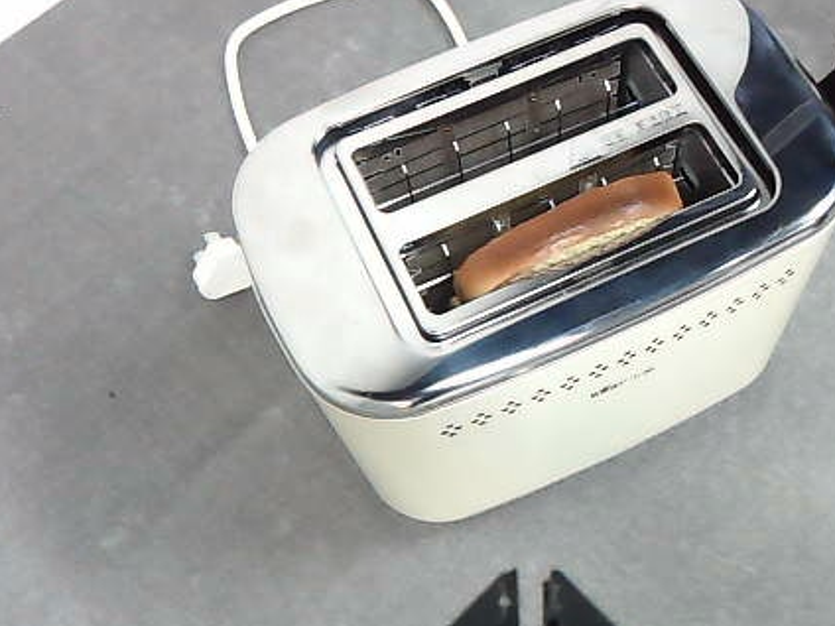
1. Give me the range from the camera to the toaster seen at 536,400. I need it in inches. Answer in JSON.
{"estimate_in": 14.8}
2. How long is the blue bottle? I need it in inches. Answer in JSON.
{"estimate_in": null}
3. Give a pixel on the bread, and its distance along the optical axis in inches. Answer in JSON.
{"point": [574, 237], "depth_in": 14.0}
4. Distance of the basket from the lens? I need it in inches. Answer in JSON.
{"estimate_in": null}
